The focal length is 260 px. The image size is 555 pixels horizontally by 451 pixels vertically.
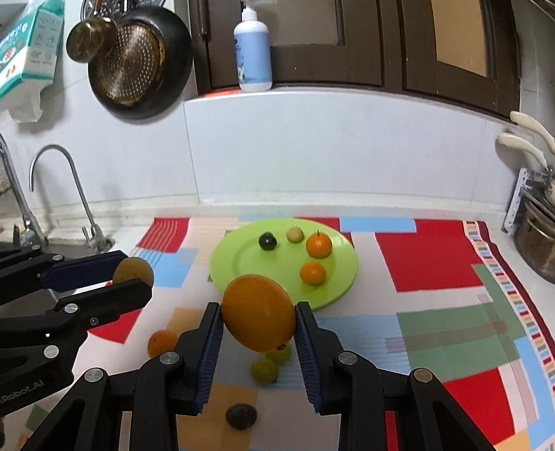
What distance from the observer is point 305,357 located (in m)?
0.083

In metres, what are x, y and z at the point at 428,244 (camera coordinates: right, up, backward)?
(0.278, -0.031, -0.416)

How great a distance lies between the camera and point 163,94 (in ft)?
1.208

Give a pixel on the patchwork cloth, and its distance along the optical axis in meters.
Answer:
[443,257], 0.385 meters

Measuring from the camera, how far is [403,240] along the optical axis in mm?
430

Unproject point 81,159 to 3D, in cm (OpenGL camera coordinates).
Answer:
(-44.9, 16.3, -46.0)

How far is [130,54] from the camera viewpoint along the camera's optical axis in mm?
311

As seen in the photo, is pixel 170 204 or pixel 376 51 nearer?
pixel 376 51

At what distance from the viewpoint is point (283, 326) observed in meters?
0.103

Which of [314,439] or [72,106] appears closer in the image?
[314,439]

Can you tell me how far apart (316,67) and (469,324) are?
0.492 metres

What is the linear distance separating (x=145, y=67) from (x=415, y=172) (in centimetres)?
51.4

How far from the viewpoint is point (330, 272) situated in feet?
1.187

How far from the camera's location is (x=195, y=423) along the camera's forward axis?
18.5cm

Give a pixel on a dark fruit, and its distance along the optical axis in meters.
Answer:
(240, 415), 0.179 meters

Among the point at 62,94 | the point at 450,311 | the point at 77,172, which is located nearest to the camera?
the point at 450,311

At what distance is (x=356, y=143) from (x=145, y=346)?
1.474 feet

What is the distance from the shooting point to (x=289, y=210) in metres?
0.484

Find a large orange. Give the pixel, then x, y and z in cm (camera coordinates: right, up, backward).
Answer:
(259, 313), at (-0.7, -3.6, -10.1)

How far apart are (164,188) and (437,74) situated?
24.44 inches

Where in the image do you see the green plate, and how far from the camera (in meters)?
[241,262], 0.394 meters
